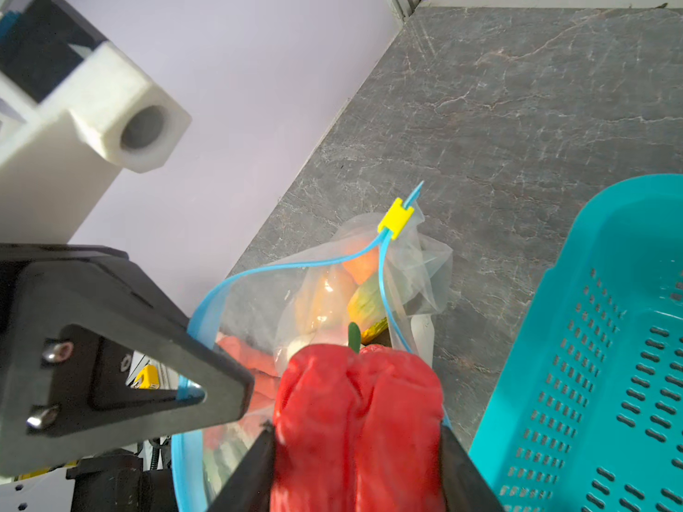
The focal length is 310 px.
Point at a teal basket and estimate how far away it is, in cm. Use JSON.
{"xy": [634, 445], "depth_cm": 21.0}
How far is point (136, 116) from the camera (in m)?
0.114
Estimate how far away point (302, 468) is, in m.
0.081
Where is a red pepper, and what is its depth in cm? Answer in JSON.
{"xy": [358, 414], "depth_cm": 8.9}
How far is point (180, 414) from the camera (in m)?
0.116
